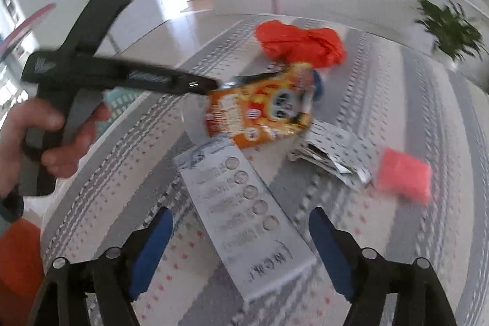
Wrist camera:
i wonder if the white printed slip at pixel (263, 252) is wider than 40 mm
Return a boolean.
True
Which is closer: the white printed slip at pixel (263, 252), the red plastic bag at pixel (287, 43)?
white printed slip
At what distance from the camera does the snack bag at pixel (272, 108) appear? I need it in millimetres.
192
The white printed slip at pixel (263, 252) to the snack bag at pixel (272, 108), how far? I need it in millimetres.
127
